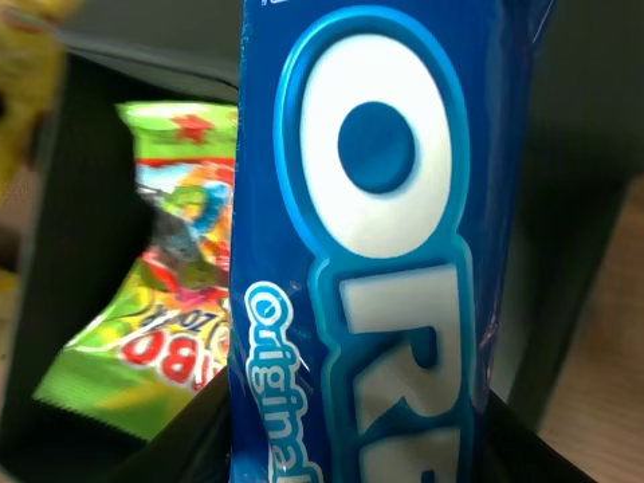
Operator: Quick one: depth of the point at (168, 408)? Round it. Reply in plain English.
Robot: The camera is 0.21 m from the point at (168, 408).
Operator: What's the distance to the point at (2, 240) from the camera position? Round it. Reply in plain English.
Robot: It's roughly 0.31 m from the lens.
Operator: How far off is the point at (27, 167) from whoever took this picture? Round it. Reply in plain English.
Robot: I'd say 0.29 m.
